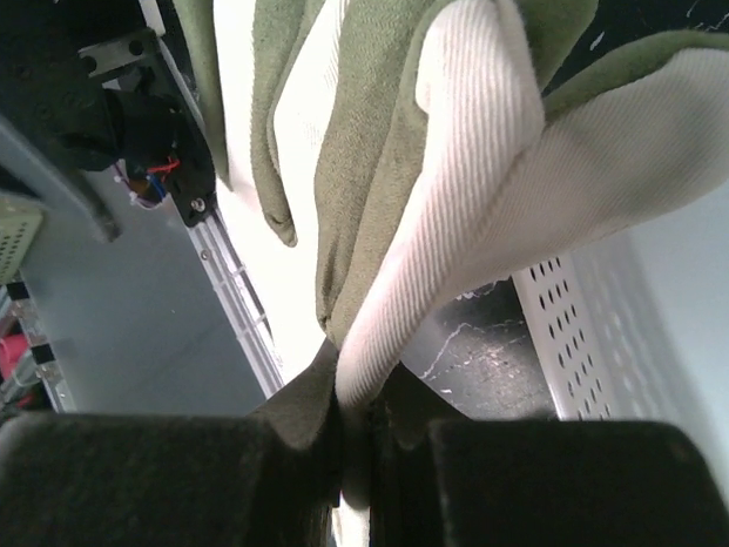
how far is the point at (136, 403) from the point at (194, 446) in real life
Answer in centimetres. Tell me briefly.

The point at (194, 446) and the point at (136, 403) are 65.5 centimetres apart.

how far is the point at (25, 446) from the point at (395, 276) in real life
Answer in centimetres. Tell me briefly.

The point at (395, 276) and the point at (25, 446) are 4.8 centimetres apart.

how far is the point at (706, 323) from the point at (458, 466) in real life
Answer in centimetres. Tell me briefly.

The point at (458, 466) and the point at (706, 323) are 27.7 centimetres apart.

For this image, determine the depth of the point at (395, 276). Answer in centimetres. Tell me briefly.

The point at (395, 276) has a depth from the camera of 6.9 centimetres.

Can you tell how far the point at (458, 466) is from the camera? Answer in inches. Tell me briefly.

In this image, the depth of the point at (458, 466) is roughly 1.2 inches.

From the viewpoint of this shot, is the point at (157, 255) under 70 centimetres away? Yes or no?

Yes.

